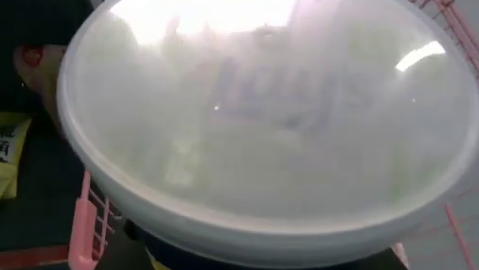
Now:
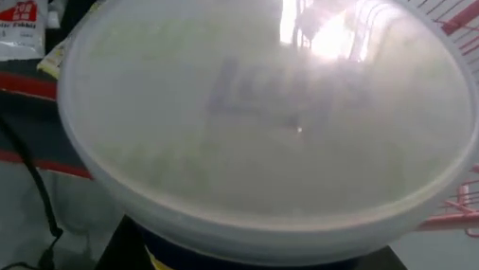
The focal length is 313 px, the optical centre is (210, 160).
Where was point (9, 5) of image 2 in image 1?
out of view
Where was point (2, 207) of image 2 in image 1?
out of view
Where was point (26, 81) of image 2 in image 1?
out of view
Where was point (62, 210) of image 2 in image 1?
out of view
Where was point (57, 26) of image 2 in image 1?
out of view
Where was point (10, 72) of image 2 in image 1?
out of view
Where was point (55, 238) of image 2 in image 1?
out of view
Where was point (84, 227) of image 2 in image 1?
out of view
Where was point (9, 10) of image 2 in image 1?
out of view
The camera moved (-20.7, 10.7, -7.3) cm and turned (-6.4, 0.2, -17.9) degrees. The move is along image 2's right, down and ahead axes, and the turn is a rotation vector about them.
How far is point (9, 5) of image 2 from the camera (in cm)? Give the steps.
In image 1: out of view, so can't triangulate
Depth ≈ 62.0 cm
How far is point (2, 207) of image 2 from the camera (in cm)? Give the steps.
In image 1: out of view, so can't triangulate
Depth ≈ 100.8 cm
